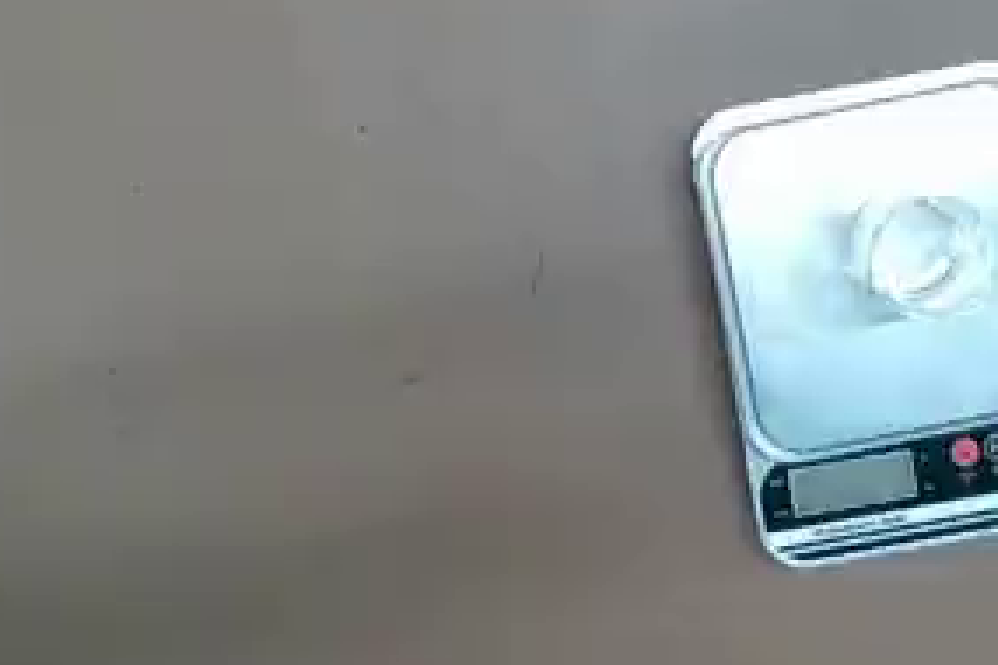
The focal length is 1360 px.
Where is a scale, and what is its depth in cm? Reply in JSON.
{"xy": [880, 222], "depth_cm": 56.1}
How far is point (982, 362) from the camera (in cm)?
57.1
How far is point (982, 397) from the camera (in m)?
0.574
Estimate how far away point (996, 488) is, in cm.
58.9
